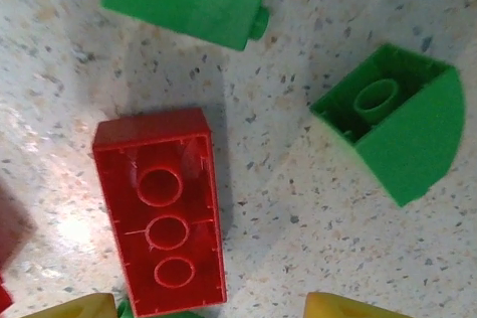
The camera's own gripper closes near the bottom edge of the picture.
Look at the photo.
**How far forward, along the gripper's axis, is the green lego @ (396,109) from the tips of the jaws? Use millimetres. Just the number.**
37

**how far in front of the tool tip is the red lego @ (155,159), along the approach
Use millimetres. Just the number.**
30

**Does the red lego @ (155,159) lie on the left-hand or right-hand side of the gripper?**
left

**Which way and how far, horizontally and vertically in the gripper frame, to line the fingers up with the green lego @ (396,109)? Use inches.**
right 2.0 and up 1.5

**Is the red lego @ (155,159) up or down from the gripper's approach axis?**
up

